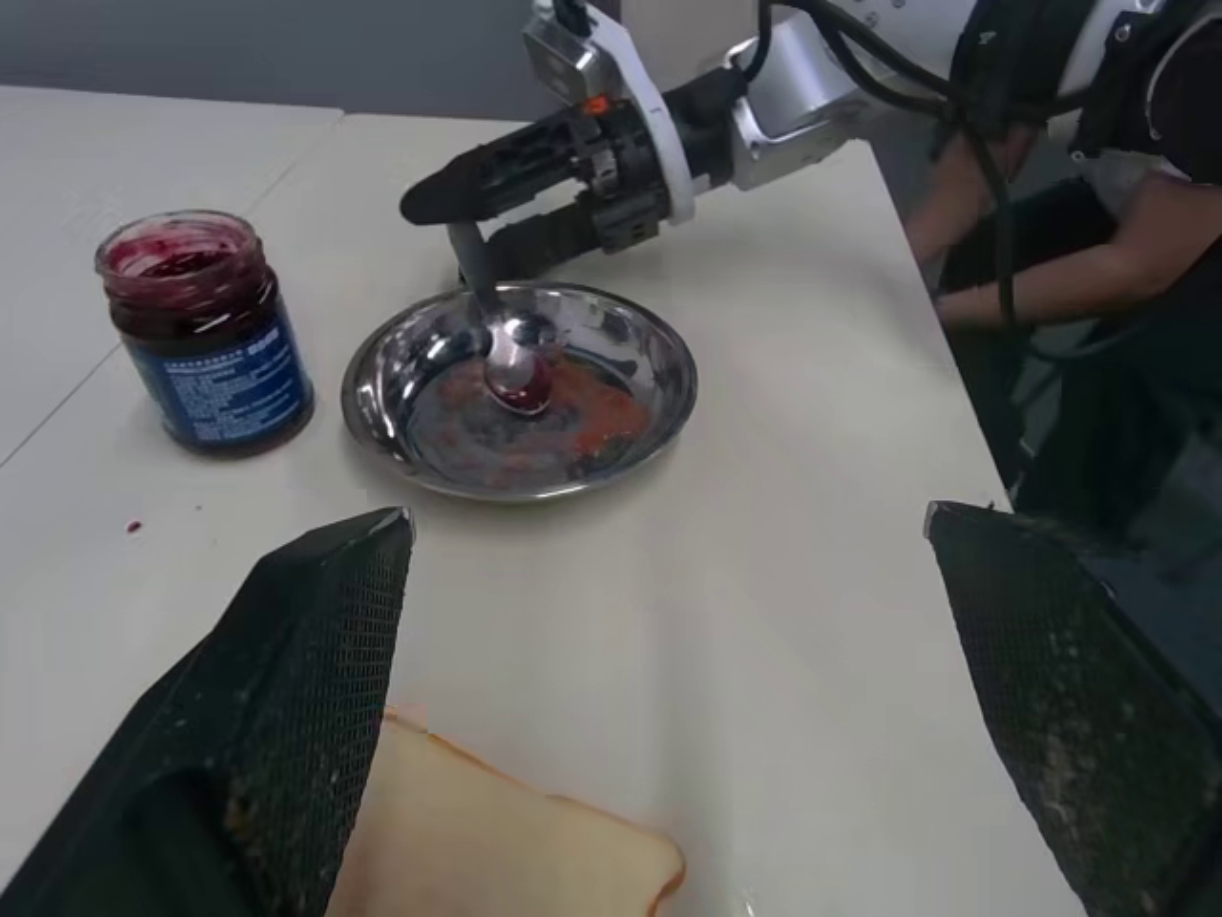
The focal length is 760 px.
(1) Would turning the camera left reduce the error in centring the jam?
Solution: Yes.
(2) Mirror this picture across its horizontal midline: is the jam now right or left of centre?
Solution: Left.
